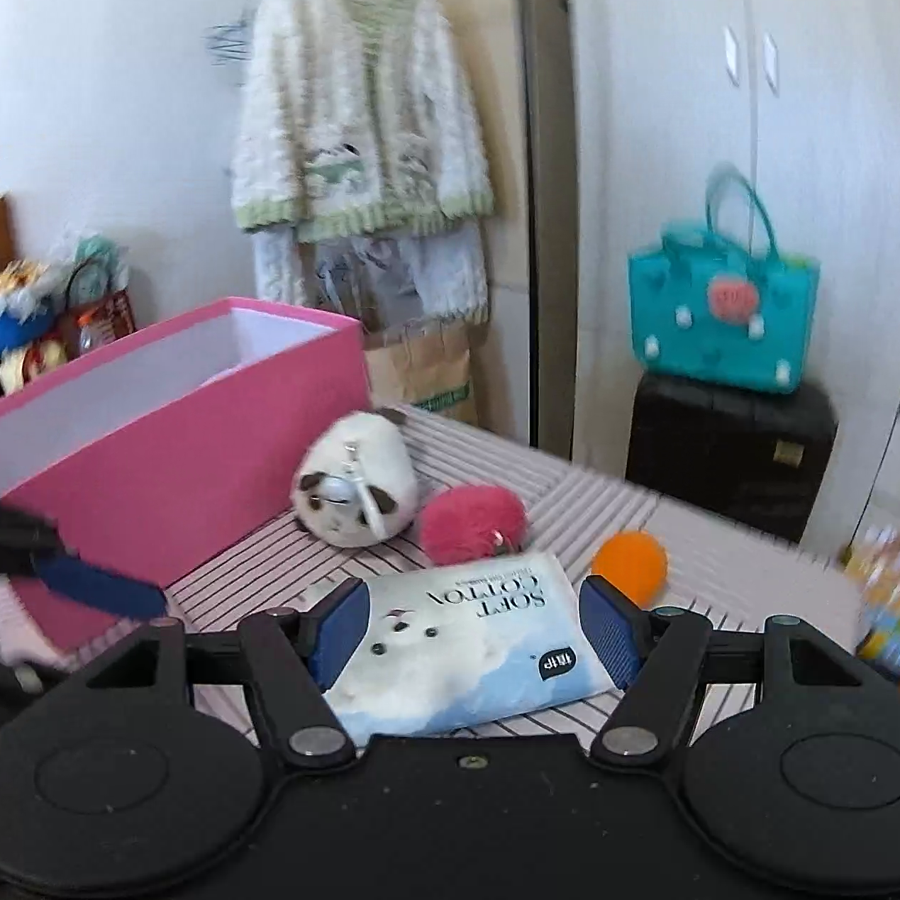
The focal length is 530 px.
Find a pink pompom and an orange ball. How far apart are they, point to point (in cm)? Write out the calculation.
Pink pompom: at (471, 519), depth ≈ 27.6 cm
Orange ball: at (629, 566), depth ≈ 24.6 cm
Gap in the image plane ≈ 7.9 cm
Depth gap = 27.6 - 24.6 = 3.0 cm
Straight-line distance = sqrt(gap in the image plane^2 + depth gap^2) = sqrt(7.9^2 + 3.0^2) = 8.5 cm
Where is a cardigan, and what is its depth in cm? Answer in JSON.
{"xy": [358, 135], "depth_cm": 83.8}
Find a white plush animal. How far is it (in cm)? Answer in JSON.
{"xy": [355, 487], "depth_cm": 26.7}
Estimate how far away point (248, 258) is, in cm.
138.0
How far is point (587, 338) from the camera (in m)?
1.050
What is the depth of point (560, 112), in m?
1.000
